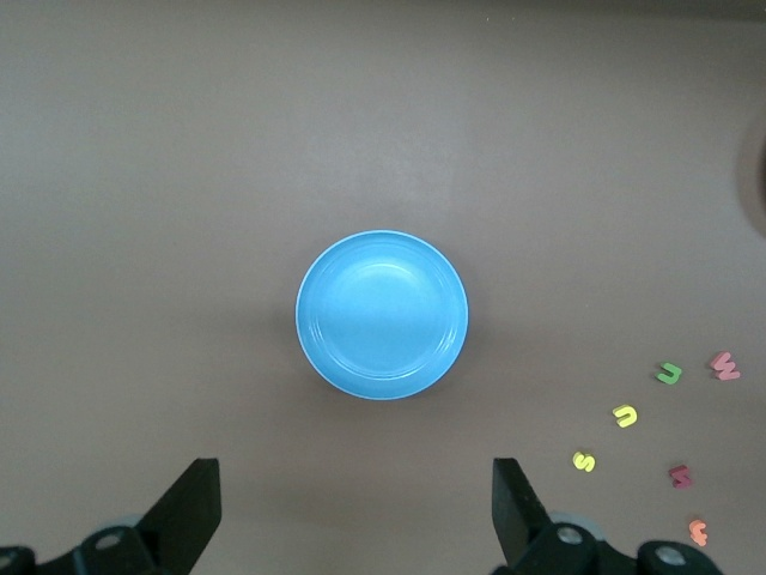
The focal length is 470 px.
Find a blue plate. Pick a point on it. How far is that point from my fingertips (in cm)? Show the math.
Where the fingertips would meet: pixel (357, 468), depth: about 16.4 cm
Blue plate: pixel (381, 308), depth: about 54.8 cm
Ahead = object depth - fingertip depth = 54.8 - 16.4 = 38.4 cm
Right of the fingertips: about 0.4 cm
Down from the fingertips: about -4.4 cm
Straight-line distance = sqrt(ahead^2 + right^2 + down^2) = sqrt(38.4^2 + 0.4^2 + (-4.4)^2) = 38.7 cm
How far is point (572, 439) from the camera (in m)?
0.575
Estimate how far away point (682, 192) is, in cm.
53.9
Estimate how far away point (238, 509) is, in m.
0.587
